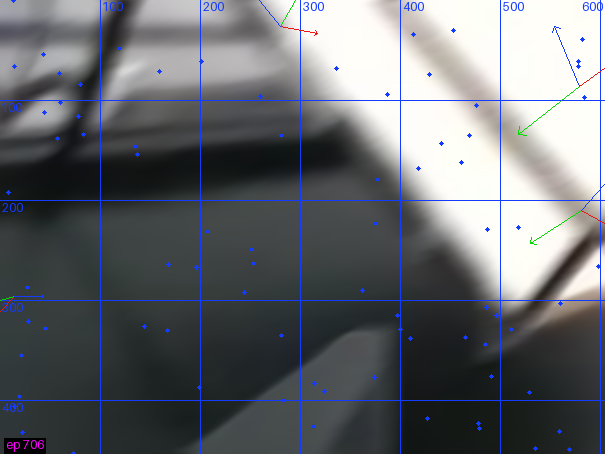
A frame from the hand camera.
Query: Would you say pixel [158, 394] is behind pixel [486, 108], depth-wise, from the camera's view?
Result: Yes.
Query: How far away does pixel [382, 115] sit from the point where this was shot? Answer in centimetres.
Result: Roughly 30.4cm.
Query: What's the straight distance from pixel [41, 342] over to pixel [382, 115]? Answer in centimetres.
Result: Roughly 17.5cm.
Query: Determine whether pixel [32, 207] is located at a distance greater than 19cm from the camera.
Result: Yes.
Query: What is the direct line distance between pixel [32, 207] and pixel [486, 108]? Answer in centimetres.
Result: Roughly 24.4cm.
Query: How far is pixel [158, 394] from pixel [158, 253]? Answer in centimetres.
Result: Roughly 7.7cm.
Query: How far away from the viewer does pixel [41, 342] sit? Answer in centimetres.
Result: Roughly 40.3cm.
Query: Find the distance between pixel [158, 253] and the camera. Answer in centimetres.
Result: Roughly 46.0cm.
